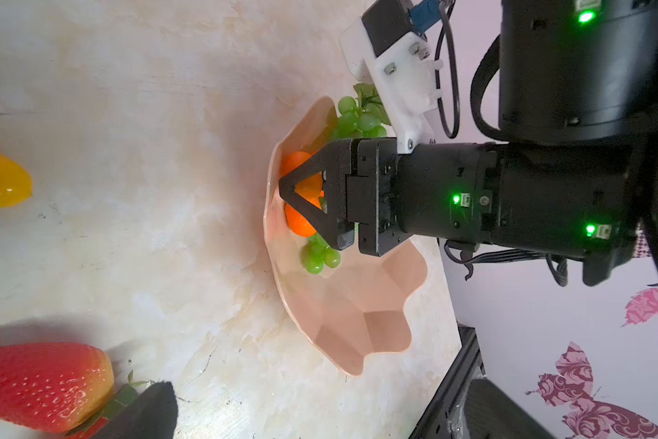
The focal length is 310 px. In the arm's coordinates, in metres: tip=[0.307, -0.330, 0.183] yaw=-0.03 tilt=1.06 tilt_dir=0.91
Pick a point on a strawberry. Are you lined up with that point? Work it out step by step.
Strawberry: at (39, 385)
Going straight down, the gripper lands at: (134, 364)
Error right in the picture ≈ -0.050 m
Error up in the picture ≈ -0.003 m
Picture right, in the arm's axes = (cos(yaw), sin(yaw)) = (cos(-0.03), sin(-0.03)) = (1.000, -0.030)
Picture up, in the arm's axes = (-sin(yaw), cos(yaw)) = (0.030, 1.000)
Move = error right · picture right + error up · picture up = -0.050 · (1.000, -0.030) + (-0.003) · (0.030, 1.000) = (-0.050, -0.002) m
Goal = tip + move = (0.307, -0.330) + (-0.050, -0.002) = (0.257, -0.332) m
Distance to move = √((-0.050)² + (-0.002)²) = 0.050 m
Lined up (within 0.02 m)? 0.050 ≥ 0.02, so no
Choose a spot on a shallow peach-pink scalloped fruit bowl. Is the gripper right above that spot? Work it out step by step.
Shallow peach-pink scalloped fruit bowl: at (346, 305)
Going straight down, the gripper lands at: (134, 364)
Error right in the picture ≈ 0.200 m
Error up in the picture ≈ 0.046 m
Picture right, in the arm's axes = (cos(yaw), sin(yaw)) = (cos(-0.03), sin(-0.03)) = (1.000, -0.030)
Picture up, in the arm's axes = (-sin(yaw), cos(yaw)) = (0.030, 1.000)
Move = error right · picture right + error up · picture up = 0.200 · (1.000, -0.030) + 0.046 · (0.030, 1.000) = (0.201, 0.040) m
Goal = tip + move = (0.307, -0.330) + (0.201, 0.040) = (0.508, -0.290) m
Distance to move = √(0.201² + 0.040²) = 0.205 m
Lined up (within 0.02 m)? 0.205 ≥ 0.02, so no
